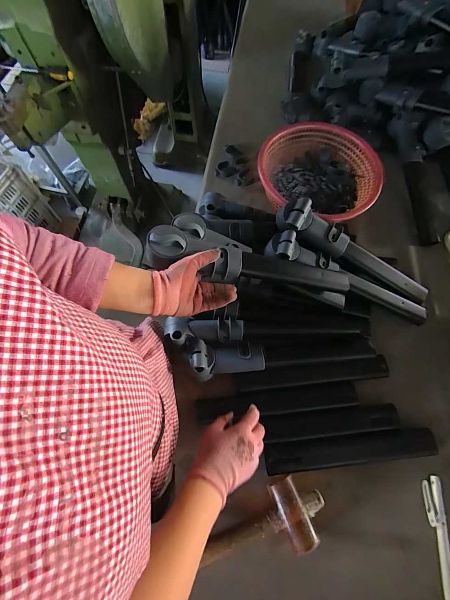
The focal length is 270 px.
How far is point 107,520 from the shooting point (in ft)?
0.555

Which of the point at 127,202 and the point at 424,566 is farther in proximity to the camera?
the point at 127,202

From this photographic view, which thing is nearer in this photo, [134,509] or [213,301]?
[134,509]

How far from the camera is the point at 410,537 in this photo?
45.7 cm

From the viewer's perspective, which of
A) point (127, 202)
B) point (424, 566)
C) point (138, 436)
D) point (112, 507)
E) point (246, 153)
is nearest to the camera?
point (112, 507)

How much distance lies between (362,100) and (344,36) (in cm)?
31.1

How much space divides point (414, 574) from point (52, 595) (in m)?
0.575

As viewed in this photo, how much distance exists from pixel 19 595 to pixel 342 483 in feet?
1.730

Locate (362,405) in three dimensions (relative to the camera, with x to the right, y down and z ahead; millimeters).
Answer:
(280, 215, 543)

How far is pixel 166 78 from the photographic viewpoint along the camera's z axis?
996 mm

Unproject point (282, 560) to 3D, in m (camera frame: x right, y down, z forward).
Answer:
(0.098, 0.443, 0.453)

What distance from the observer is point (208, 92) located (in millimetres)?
2017

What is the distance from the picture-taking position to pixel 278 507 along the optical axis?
0.453m

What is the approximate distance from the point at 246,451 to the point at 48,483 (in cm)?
31.3

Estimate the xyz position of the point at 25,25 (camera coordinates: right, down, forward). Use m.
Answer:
(-0.519, -0.717, 0.695)

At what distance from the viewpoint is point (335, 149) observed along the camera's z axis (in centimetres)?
73.2

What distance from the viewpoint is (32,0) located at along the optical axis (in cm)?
66.2

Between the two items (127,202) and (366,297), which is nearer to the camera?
(366,297)

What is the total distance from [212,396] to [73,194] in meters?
1.506

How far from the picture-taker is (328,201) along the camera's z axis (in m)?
0.713

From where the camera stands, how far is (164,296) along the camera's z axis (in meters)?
0.384

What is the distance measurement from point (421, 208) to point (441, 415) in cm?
54.7

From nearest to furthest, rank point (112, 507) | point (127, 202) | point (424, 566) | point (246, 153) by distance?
point (112, 507), point (424, 566), point (246, 153), point (127, 202)
